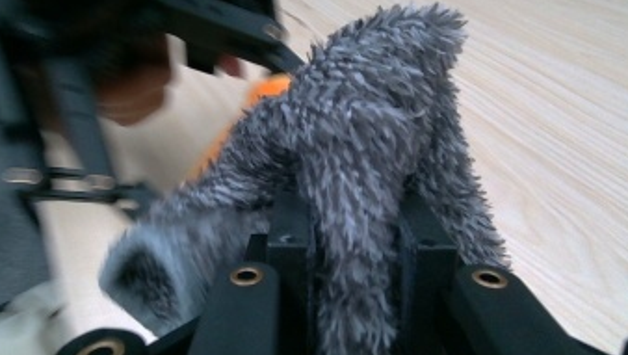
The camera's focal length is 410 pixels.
How far does the camera sit from the spot at pixel (x=608, y=210)? The estimated depth of the spot at pixel (x=608, y=210) from the camera is 23.3 cm.
Estimate how far from the lens the spot at pixel (x=142, y=281) is. In camera coordinates, the spot at pixel (x=142, y=281) has a depth of 10.8 cm.
Which of the spot at pixel (x=13, y=257) and the spot at pixel (x=246, y=164) is at the front, depth-wise? Between the spot at pixel (x=13, y=257) and the spot at pixel (x=246, y=164), the lens is nearest to the spot at pixel (x=246, y=164).
So which is further, the spot at pixel (x=307, y=316) or the spot at pixel (x=69, y=15)? Seen from the camera, of the spot at pixel (x=307, y=316) and the spot at pixel (x=69, y=15) the further one is the spot at pixel (x=69, y=15).
Is the spot at pixel (x=589, y=251) more than 51 cm from where the picture was taken? no
Please estimate how far the spot at pixel (x=142, y=281) lies from the spot at pixel (x=13, y=257). The segment joining the spot at pixel (x=142, y=281) and the spot at pixel (x=13, y=257) has a length of 125.6 cm.
